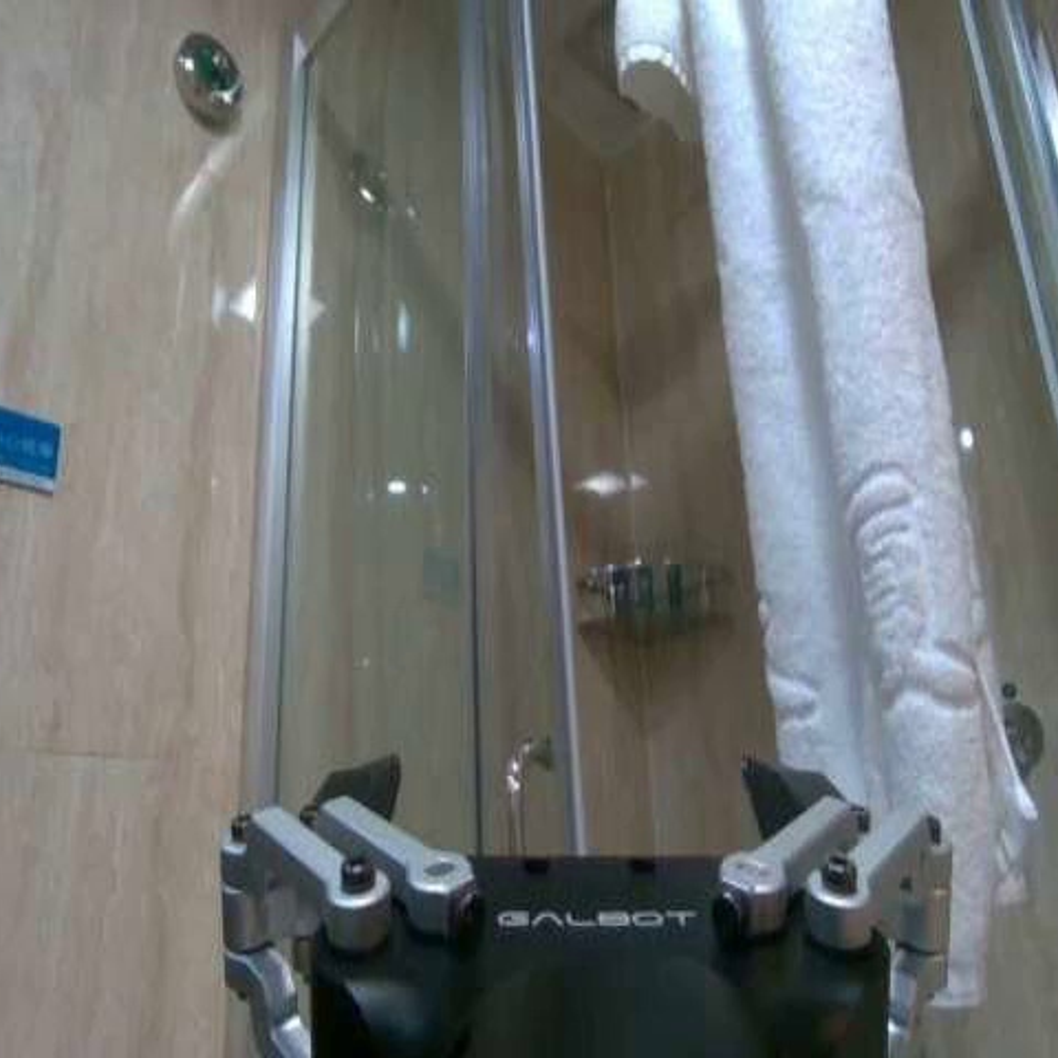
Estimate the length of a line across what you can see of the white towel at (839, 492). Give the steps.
Physical size ≈ 14.0 cm
Edges: (750, 512), (956, 467)
Size in pixels = √((956 - 750)² + (512 - 467)²) = 211 px
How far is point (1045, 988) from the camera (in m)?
0.923
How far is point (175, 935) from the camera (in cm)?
74.7
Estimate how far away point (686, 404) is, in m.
1.474
